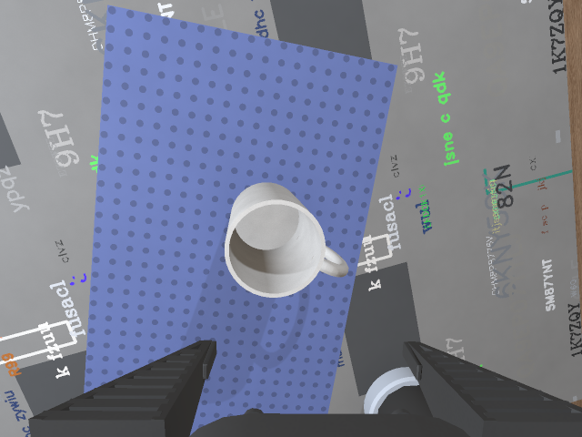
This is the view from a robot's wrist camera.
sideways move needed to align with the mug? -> Left 2.0 cm
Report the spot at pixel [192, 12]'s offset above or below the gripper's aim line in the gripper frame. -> Up 19.5 cm
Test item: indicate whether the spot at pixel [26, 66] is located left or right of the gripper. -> Left
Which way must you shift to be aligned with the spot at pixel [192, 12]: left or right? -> Left
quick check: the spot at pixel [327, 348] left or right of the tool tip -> Right
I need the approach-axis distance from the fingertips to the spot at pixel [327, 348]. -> 22.5 cm
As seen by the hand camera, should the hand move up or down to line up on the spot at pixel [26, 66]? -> Up
